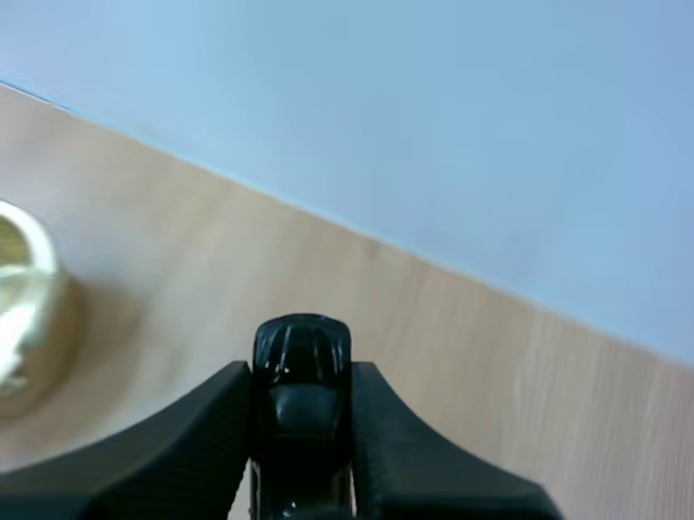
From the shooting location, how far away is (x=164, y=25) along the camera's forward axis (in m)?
0.271

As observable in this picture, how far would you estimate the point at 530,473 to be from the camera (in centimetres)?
27.0

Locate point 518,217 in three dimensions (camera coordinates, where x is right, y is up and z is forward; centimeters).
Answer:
(10.7, 3.0, 26.5)

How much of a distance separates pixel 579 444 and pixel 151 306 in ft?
1.080

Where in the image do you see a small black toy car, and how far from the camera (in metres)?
[301, 379], 0.106 metres

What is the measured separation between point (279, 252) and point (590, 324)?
0.248 m

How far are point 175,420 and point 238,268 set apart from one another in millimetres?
279

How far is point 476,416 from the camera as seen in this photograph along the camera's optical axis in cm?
28.7

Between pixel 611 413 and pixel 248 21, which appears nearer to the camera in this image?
pixel 248 21

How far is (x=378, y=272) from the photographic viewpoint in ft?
1.120

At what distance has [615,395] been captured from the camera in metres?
0.289

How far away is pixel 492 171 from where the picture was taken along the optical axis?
9.64 inches

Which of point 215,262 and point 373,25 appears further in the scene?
point 215,262

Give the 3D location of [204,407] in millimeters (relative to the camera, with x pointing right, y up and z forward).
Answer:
(-29, -29, 84)

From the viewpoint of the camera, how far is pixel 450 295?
33.0 cm

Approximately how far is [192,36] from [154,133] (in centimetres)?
15.7

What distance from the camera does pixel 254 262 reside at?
1.150 ft

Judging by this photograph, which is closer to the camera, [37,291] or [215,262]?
[37,291]
